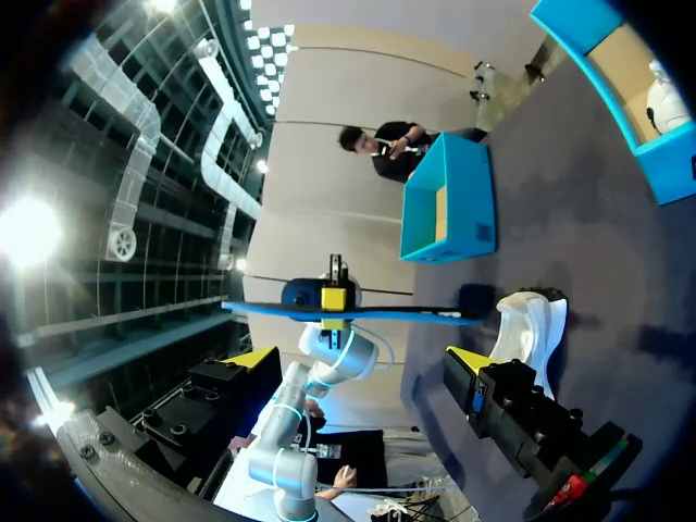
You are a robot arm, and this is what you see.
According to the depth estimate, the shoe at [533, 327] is 0.25 meters from the camera.
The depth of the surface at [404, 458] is 0.88 meters.
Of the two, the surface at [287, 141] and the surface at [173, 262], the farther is the surface at [173, 262].
